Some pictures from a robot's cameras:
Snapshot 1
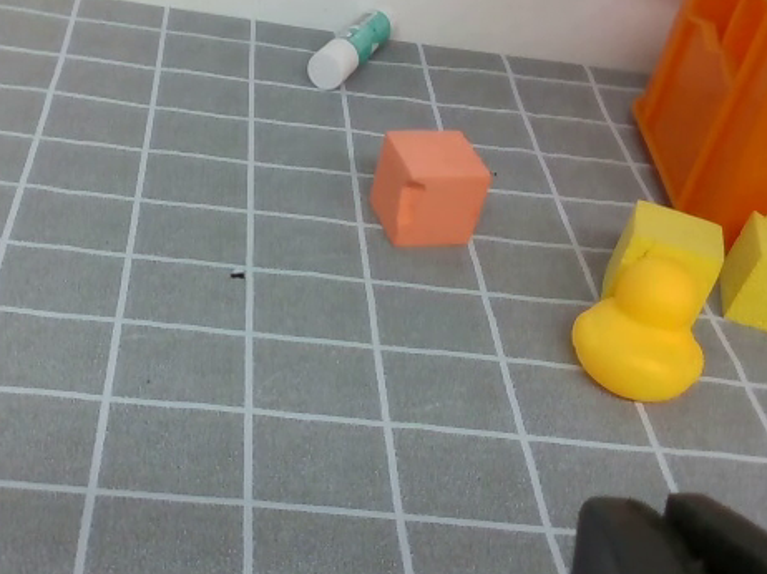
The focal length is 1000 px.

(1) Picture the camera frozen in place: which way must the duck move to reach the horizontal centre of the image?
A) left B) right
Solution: A
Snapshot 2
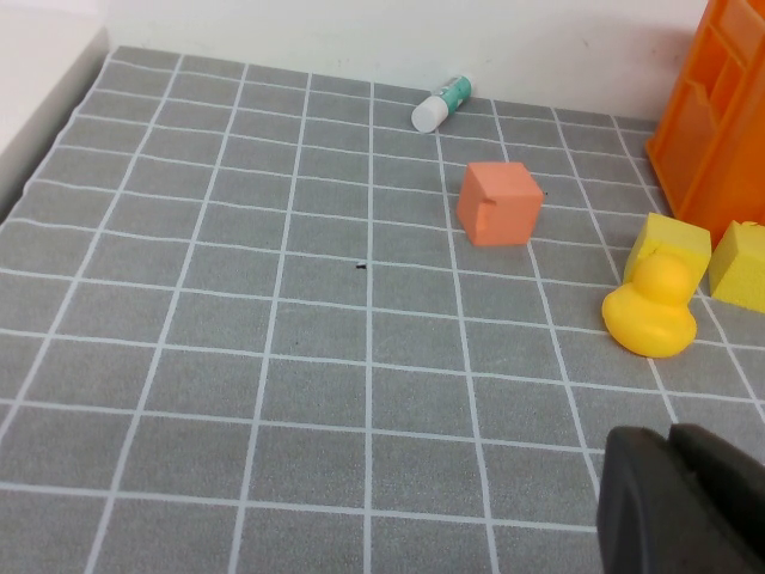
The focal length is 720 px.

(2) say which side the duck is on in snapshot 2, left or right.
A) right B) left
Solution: A
